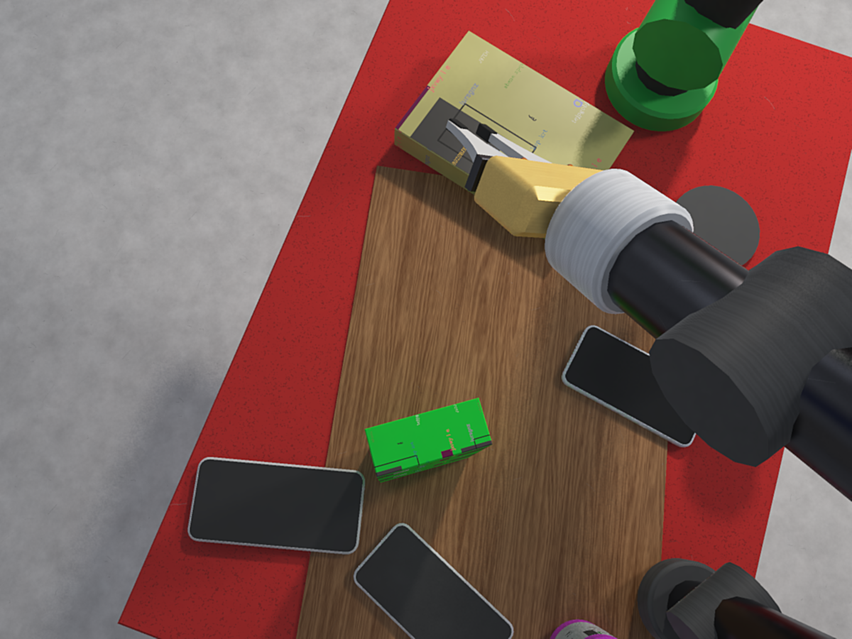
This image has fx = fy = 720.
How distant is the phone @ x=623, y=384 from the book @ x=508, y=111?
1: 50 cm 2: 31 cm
2

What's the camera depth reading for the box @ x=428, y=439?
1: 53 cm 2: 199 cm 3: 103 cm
1

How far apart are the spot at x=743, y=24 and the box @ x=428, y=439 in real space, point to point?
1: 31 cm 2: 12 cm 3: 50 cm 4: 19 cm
3

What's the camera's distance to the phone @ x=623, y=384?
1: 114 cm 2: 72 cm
2

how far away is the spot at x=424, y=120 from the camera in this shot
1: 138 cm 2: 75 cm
2

